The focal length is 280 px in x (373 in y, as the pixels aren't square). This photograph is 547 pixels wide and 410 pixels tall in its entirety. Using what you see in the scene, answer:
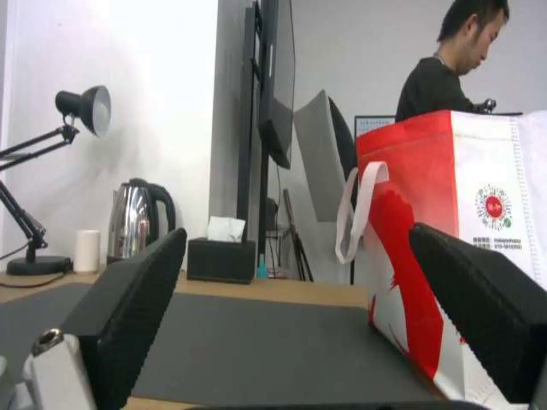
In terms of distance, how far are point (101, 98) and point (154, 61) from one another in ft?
0.802

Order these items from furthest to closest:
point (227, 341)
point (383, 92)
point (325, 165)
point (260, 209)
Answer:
point (383, 92) > point (325, 165) > point (260, 209) > point (227, 341)

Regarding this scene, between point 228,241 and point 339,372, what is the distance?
1.834 feet

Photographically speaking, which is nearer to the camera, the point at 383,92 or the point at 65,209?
the point at 65,209

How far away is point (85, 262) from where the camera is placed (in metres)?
0.829

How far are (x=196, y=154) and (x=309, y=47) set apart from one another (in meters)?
2.696

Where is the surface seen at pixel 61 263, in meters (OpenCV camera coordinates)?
(-0.646, 0.134, 0.836)

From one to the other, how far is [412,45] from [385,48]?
0.290 m

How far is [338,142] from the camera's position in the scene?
1.867 m

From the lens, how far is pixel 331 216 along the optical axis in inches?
80.18

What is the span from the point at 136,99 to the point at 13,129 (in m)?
0.517

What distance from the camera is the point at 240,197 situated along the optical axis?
1101mm

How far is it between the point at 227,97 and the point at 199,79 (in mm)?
147

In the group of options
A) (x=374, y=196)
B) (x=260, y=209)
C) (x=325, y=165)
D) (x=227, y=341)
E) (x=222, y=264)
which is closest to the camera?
(x=374, y=196)

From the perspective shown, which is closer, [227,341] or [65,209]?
[227,341]

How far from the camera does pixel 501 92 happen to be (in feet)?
9.595

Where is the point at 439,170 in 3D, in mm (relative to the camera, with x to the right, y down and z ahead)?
(210, -33, 354)

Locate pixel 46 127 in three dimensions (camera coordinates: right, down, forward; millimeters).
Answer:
(-878, -223, 1063)

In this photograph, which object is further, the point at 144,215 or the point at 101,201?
the point at 101,201

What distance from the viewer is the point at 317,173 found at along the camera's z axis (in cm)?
201.3

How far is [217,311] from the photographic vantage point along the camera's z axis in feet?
2.024

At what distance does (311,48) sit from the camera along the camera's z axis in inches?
128.60

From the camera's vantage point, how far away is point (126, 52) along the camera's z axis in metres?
1.024
